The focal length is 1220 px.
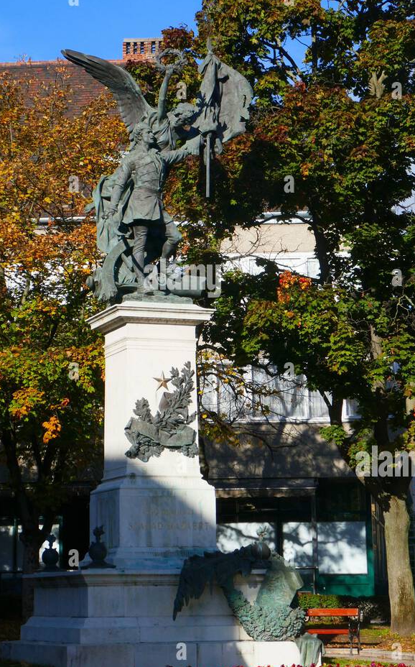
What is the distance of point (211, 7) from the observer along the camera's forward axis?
28.1m

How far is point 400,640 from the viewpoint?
25752 millimetres

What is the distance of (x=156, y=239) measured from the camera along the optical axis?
18.8 metres

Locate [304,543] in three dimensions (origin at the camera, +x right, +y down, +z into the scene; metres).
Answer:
(3.06, 6.62, 38.73)

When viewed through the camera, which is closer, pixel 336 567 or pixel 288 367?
pixel 288 367

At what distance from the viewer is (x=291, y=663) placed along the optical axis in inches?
622

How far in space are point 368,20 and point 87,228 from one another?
7.91m

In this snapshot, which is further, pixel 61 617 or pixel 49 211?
pixel 49 211

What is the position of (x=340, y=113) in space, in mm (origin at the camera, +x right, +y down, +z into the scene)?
(2729, -4495, 25033)

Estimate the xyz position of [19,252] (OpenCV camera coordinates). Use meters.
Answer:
(-4.06, -1.75, 26.33)

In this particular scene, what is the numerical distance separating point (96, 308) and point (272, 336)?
3.88 meters

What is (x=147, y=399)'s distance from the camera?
17255 mm

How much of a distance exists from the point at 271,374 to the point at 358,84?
6.87 meters

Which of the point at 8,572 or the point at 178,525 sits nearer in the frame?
the point at 178,525

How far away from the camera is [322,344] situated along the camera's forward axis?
83.5 ft

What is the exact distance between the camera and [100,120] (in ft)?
99.2

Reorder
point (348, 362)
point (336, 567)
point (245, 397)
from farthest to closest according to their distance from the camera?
1. point (336, 567)
2. point (245, 397)
3. point (348, 362)

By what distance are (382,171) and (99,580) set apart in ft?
40.7

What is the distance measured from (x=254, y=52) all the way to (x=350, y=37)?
219cm

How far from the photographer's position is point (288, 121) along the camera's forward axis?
84.0ft

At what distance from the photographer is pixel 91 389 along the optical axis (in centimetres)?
2531

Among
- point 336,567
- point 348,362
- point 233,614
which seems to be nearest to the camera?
point 233,614

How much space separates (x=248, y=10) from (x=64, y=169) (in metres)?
5.61
